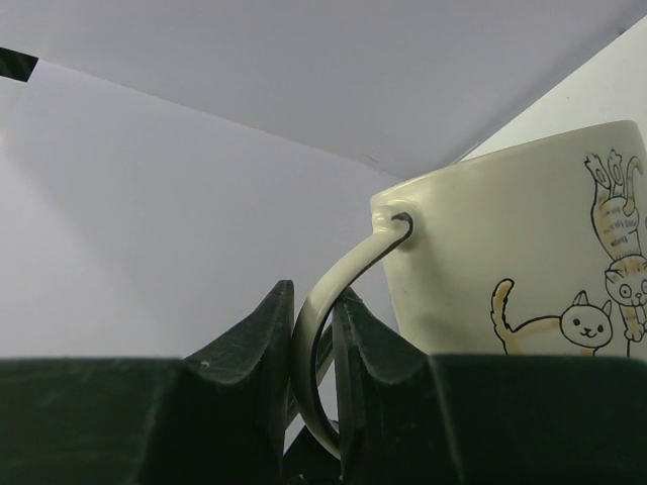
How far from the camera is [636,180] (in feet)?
0.38

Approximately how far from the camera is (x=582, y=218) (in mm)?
114

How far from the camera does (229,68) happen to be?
2.541ft

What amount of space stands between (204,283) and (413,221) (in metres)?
0.74

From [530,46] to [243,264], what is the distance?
2.130 feet

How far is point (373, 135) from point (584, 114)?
42.7cm

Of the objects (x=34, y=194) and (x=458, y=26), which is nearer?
(x=458, y=26)

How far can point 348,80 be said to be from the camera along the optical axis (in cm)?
75.3

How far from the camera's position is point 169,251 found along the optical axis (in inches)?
31.66

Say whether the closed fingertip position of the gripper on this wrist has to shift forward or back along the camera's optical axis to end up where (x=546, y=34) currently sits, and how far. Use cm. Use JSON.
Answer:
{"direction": "forward", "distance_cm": 43.9}

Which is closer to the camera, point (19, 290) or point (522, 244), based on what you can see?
point (522, 244)

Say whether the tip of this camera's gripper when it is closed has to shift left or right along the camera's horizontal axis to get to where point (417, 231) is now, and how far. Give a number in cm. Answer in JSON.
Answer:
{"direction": "right", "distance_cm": 3.5}

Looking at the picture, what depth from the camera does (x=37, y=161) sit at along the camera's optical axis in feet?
2.55

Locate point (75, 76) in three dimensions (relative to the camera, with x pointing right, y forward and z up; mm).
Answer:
(-532, 850, 357)

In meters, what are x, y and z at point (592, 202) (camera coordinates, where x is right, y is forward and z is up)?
(0.079, 0.114, 0.011)

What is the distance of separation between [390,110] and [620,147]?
73.6 centimetres

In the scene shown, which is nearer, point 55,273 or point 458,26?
point 458,26

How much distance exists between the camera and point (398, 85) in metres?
0.74

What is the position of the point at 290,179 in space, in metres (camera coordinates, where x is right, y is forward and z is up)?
(-0.072, 0.940, 0.146)

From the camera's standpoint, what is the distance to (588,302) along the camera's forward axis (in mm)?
115

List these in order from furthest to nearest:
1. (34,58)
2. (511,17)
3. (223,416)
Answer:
(34,58), (511,17), (223,416)

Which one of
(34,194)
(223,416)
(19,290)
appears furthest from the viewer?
(34,194)

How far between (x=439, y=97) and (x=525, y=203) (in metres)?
0.71

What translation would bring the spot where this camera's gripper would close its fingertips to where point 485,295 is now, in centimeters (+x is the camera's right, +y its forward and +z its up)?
(5.3, -2.7, 0.2)

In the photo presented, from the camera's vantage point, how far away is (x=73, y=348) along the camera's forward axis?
2.331 feet

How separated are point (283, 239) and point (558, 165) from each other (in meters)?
0.79

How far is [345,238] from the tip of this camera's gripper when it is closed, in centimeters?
79.1
